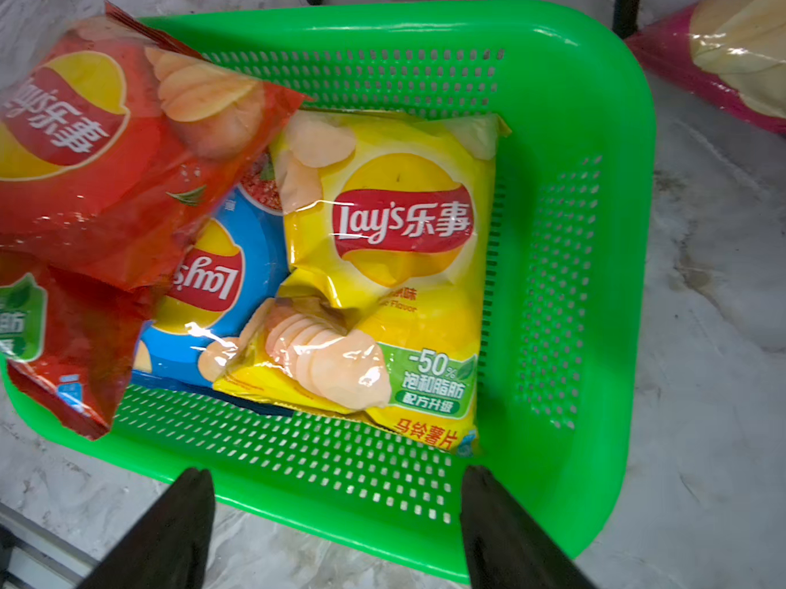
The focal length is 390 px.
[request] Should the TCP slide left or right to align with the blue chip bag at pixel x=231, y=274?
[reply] left
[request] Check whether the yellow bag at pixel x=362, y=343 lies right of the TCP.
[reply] yes
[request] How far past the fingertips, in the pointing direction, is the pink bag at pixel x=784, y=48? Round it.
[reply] 16cm
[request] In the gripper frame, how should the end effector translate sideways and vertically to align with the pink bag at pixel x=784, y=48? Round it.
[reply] right by 23cm; up by 9cm
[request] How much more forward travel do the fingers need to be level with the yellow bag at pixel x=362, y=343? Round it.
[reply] 11cm
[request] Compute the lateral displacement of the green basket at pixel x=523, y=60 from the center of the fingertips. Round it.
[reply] right by 10cm
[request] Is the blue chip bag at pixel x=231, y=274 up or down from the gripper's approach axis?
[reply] down
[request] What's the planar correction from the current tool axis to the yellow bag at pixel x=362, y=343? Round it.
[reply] right by 1cm; down by 4cm
